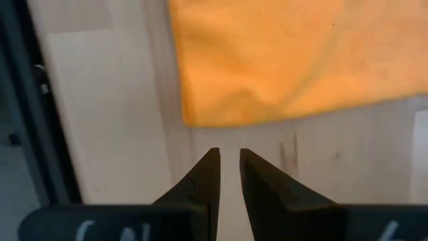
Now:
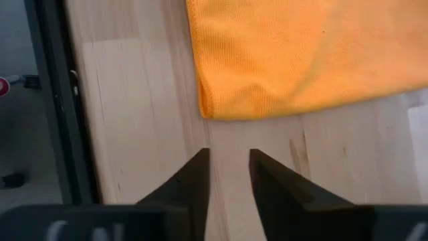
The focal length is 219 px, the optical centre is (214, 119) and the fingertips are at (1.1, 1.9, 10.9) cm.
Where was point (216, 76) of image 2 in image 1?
[200, 79]
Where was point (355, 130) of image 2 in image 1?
[353, 134]
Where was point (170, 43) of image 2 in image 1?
[149, 32]
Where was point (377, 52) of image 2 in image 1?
[394, 49]
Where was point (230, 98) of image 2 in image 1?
[216, 102]
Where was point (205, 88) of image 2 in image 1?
[189, 92]
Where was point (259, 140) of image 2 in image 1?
[247, 144]
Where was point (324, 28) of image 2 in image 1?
[334, 20]
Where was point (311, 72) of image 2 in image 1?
[313, 73]
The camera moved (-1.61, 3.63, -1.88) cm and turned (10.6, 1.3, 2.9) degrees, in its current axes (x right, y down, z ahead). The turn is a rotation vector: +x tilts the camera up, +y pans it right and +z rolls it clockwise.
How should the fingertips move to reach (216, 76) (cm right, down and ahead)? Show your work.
Same point in image 1: (200, 79)
Lens distortion: small
With the camera's turn undone = (200, 79) rotated by (-10.6, -1.3, -2.9) degrees = (194, 121)
Disparity in y = 121 − 76 = 45 px
Pixels from centre = 121 − 119 = 2 px
Depth = (focal length × move down − pixels from centre × move ahead) / disparity = (219 × 3.63 − 2 × (-1.88)) / 45 = (794.97 − (-3.76)) / 45 = 798.73 / 45 = 17.7 cm
Right of the camera = (x − centre x) × depth / focal length = (216 − 214) × 17.7 / 219 = 0.2 cm
Down from the camera = (y − centre y) × depth / focal length = (76 − 119) × 17.7 / 219 = -3.5 cm
Offset = (right, down, depth) − fingertips = (0.2, -3.5, 17.7) − (1.1, 1.9, 10.9) = (-0.9, -5.4, 6.8) cm
If I closed now, would that point be between the fingertips? no
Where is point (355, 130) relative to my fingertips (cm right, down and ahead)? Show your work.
Same point in image 1: (353, 134)
Lens distortion: small
With the camera's turn undone = (353, 134) rotated by (-10.6, -1.3, -2.9) degrees = (351, 168)
Disparity in y = 168 − 130 = 38 px
Pixels from centre = 168 − 119 = 49 px
Depth = (focal length × move down − pixels from centre × move ahead) / disparity = (219 × 3.63 − 49 × (-1.88)) / 38 = (794.97 − (-92.12)) / 38 = 887.09 / 38 = 23.3 cm
Right of the camera ≈ 15.2 cm
Down from the camera ≈ 1.2 cm
Offset = (right, down, depth) − fingertips = (15.2, 1.2, 23.3) − (1.1, 1.9, 10.9) = (14.1, -0.7, 12.4) cm
If I closed now, would that point be between the fingertips? no
